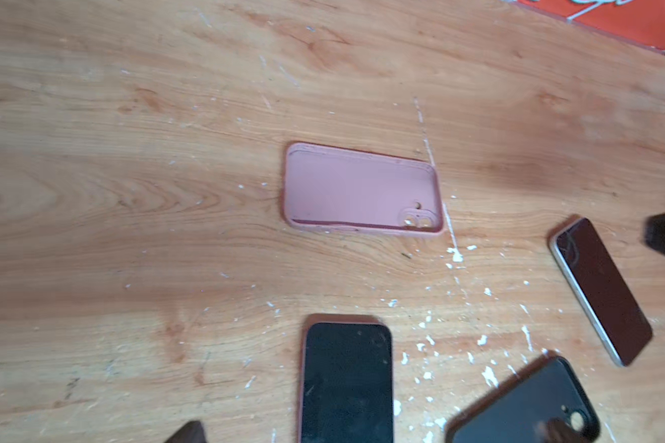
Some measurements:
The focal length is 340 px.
Quick question, how long is the empty pink phone case at pixel x=360, y=189? End to end, the empty pink phone case at pixel x=360, y=189 spans about 15.5 centimeters.
the depth at the empty pink phone case at pixel x=360, y=189? The distance from the camera to the empty pink phone case at pixel x=360, y=189 is 31.8 centimeters.
Edge to edge, how wide is the empty pink phone case at pixel x=360, y=189? The physical width of the empty pink phone case at pixel x=360, y=189 comes out to 7.7 centimeters.
distance camera the screen-up phone at pixel x=346, y=435 The depth at the screen-up phone at pixel x=346, y=435 is 24.5 centimeters.
